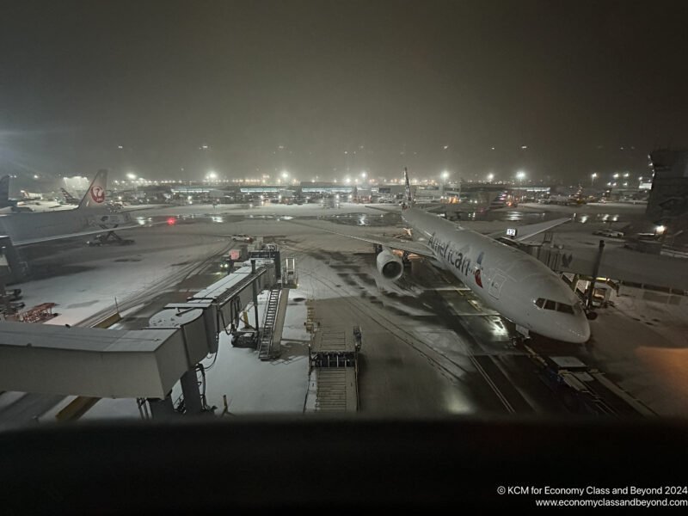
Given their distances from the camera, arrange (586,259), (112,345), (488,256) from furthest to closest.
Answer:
(586,259), (488,256), (112,345)

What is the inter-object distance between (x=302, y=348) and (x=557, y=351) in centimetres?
1245

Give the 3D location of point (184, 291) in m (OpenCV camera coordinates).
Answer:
(-11.90, 2.53, 22.44)

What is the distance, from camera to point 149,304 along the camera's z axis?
2028cm

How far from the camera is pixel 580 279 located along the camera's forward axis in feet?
76.3

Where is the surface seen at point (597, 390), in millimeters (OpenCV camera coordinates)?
(9730, 5105, 11555)

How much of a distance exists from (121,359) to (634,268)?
102ft

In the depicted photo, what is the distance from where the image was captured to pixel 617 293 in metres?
21.6

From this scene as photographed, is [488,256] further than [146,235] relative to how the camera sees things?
No

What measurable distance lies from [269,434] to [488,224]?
58739 millimetres

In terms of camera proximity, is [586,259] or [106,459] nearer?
[106,459]

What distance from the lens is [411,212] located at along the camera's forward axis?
113 feet

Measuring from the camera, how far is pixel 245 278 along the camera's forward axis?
1045cm

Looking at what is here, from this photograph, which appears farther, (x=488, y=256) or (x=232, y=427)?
(x=488, y=256)

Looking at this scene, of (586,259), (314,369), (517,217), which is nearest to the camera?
(314,369)

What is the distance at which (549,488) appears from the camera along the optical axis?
171 centimetres

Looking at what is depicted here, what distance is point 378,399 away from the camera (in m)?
11.6

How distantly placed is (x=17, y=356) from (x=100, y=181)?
149 ft

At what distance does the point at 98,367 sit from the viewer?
16.5 feet

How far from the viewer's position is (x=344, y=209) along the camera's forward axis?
79375mm

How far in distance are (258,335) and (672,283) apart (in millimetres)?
26302

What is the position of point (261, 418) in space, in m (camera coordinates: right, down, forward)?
(-0.63, 1.23, 2.30)

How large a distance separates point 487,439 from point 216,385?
1269cm
